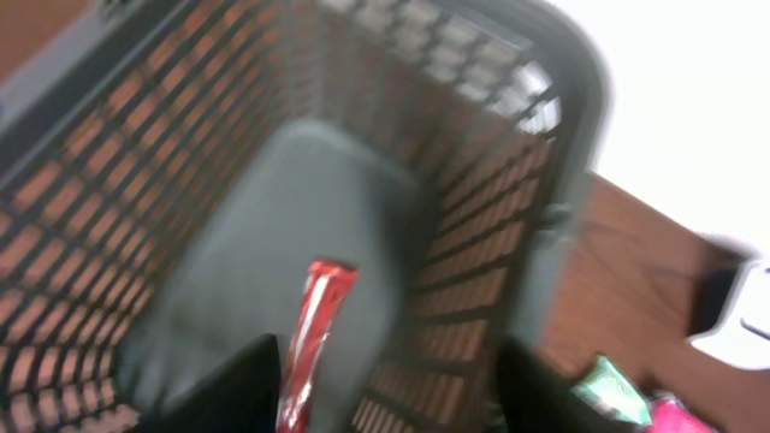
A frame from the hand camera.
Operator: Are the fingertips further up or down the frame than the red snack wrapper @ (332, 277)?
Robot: Down
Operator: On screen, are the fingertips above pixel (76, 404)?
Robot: Yes
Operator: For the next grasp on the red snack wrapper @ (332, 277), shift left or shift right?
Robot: Left
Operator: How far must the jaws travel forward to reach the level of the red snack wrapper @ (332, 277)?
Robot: Roughly 290 millimetres
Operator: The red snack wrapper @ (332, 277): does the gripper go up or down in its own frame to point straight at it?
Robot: Down
